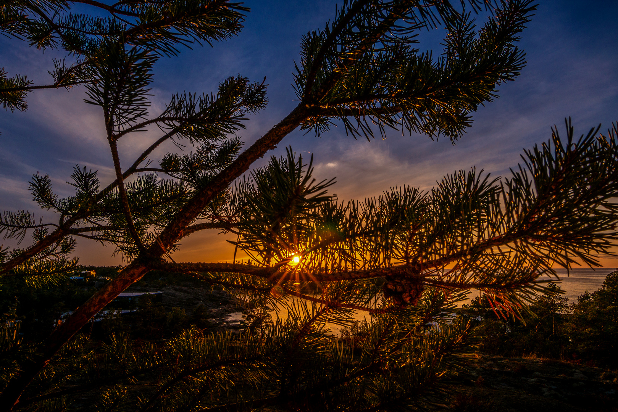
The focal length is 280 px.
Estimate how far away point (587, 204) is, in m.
0.293
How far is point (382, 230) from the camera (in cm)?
31.4
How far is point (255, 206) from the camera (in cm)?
30.2
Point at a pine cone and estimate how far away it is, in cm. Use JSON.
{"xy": [403, 290], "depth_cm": 31.2}
